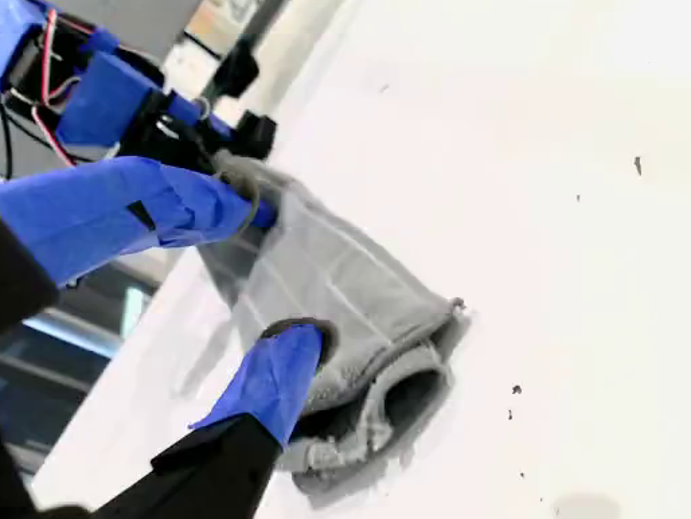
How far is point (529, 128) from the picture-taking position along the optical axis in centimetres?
28.3

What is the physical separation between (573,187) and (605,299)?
0.06 m

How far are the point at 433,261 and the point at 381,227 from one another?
70mm

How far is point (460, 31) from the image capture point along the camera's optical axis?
40.8cm

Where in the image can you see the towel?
(344,297)

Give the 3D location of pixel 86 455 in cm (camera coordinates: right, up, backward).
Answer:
(-28.7, -21.7, -68.2)

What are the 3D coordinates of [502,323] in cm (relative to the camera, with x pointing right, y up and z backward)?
(6.0, -2.5, -23.2)

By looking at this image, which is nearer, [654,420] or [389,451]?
[654,420]

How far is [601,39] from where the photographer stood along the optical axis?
27.2 cm

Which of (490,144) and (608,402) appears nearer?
(608,402)

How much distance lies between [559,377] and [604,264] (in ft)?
0.14

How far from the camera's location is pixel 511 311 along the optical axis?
0.23 m

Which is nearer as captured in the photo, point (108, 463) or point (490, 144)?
point (490, 144)

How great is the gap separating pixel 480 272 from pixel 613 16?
0.13 metres

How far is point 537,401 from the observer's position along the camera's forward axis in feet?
0.66

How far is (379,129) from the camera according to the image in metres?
0.43

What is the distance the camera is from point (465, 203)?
0.29 meters

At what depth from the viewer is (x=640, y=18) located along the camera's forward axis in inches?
10.13
